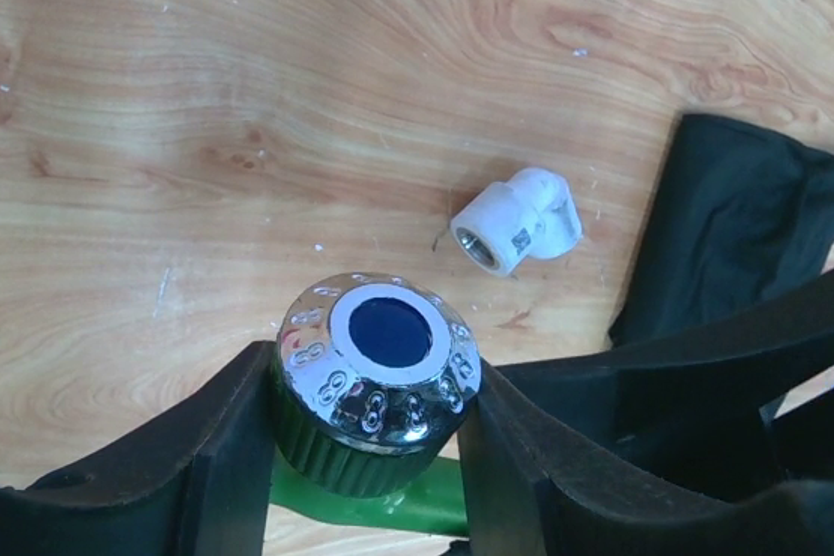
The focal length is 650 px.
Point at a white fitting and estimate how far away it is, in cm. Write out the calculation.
Location: (517, 221)
Endpoints: (463, 248), (572, 199)
Size in pixels = sqrt((572 - 463)^2 + (248 - 199)^2) = 120 px
Actual size ≈ 5.8 cm
Depth = focal length * actual size / size in pixels = 650 * 5.8 / 120 = 31.4 cm
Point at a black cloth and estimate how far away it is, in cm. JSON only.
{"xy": [744, 217], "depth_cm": 44.2}
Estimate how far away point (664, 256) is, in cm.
40.8
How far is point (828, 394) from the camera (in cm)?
18.6
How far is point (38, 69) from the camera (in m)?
0.210
